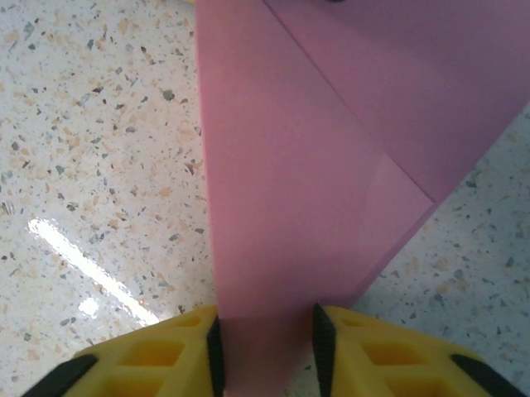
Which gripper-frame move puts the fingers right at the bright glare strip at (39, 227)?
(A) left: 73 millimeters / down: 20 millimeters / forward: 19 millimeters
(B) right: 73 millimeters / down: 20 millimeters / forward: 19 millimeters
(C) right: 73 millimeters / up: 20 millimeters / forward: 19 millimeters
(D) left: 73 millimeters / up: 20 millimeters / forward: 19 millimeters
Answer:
(D)
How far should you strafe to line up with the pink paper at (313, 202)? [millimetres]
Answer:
Right: 13 millimeters.
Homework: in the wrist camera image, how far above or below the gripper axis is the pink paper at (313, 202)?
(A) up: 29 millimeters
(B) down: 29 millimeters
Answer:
(A)
